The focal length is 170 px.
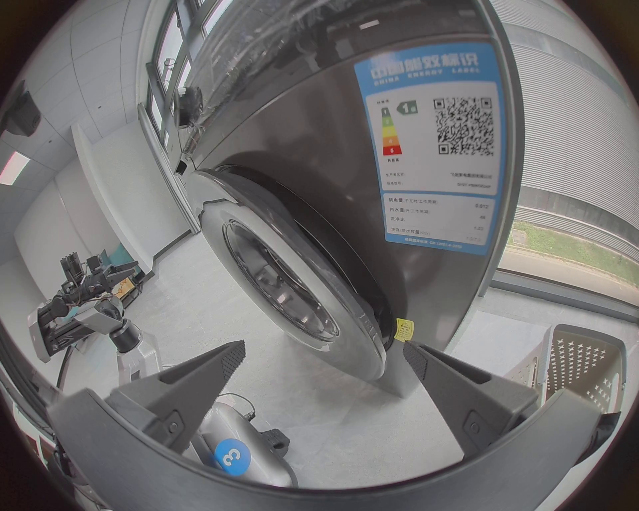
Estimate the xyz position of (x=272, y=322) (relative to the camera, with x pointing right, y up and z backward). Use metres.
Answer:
(-0.240, -0.342, -0.837)

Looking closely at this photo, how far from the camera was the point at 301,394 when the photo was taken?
1.726ft

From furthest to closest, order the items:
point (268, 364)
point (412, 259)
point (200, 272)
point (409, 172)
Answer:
point (200, 272) > point (268, 364) > point (412, 259) > point (409, 172)

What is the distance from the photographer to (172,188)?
7.799 ft

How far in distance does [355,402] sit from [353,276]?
0.579m

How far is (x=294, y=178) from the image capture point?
13.0cm

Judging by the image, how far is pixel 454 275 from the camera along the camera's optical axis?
0.098 meters

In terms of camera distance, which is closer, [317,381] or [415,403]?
[415,403]

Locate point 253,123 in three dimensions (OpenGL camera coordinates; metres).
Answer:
(-0.053, 0.106, -0.112)

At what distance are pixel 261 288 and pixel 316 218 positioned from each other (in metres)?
0.369

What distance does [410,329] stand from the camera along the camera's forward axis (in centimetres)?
16.4

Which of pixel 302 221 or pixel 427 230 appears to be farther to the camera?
pixel 302 221

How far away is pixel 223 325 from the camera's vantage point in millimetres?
907

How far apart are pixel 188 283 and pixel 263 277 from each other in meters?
1.557

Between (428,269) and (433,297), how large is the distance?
0.099ft

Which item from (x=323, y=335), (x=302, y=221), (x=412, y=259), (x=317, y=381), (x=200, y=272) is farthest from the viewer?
(x=200, y=272)

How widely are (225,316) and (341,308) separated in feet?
3.559

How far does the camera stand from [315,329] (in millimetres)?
391

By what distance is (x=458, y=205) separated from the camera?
0.073m

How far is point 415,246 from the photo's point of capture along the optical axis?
10.5cm

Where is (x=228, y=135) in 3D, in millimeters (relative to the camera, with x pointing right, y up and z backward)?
(-89, 117, -136)

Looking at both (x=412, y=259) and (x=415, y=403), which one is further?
(x=415, y=403)
